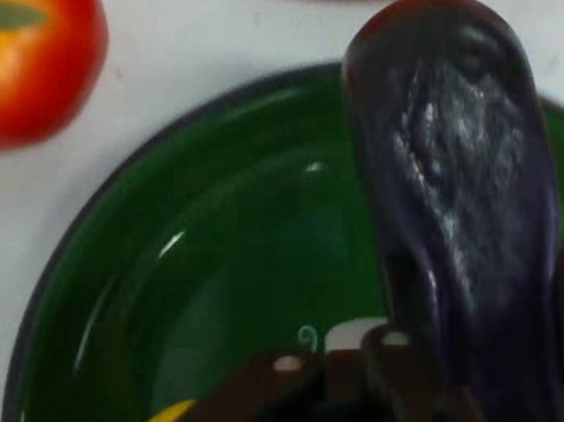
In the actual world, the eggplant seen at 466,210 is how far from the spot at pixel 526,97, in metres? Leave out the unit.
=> 0.026
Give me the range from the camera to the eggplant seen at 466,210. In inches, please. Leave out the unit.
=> 7.1
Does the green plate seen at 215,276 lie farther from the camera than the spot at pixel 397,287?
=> Yes
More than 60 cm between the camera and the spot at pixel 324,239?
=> No
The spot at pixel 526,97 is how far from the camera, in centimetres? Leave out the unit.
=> 18.5
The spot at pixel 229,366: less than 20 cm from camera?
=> No
